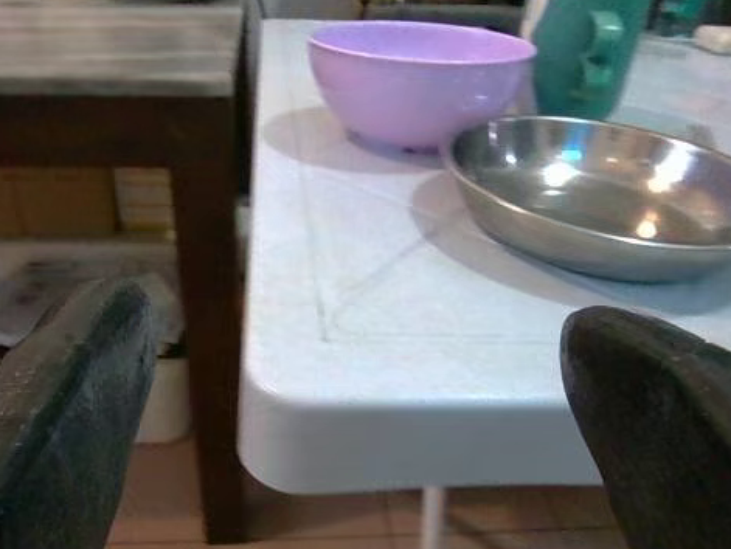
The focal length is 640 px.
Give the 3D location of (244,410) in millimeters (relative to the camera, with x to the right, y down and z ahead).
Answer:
(-42, 47, 216)

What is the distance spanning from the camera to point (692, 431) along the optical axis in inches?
2.83

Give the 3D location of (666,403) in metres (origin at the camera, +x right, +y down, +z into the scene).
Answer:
(0.035, 0.015, 0.077)

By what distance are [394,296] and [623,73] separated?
26.5 cm

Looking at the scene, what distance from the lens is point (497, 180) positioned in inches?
13.66

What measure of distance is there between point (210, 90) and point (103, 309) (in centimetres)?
49.6

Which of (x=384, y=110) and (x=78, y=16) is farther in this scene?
(x=78, y=16)

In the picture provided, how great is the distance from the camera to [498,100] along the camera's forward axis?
0.367 metres

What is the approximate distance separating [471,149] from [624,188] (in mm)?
86

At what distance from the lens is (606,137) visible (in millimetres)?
365

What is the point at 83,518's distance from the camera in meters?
0.070

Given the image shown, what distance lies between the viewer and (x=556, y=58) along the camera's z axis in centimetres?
42.0

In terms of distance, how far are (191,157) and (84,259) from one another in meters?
0.566

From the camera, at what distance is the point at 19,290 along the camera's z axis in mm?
964

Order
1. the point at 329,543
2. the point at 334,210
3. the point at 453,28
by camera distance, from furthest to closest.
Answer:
the point at 329,543
the point at 453,28
the point at 334,210

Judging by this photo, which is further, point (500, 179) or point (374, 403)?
point (500, 179)

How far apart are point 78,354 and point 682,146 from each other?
0.350 meters

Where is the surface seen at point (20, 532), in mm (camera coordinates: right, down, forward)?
(-32, 24, 56)

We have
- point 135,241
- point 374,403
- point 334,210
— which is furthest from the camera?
point 135,241

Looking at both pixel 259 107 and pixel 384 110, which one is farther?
pixel 259 107

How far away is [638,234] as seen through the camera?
31.6cm

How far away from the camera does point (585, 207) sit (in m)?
0.337

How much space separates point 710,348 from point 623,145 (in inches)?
12.16
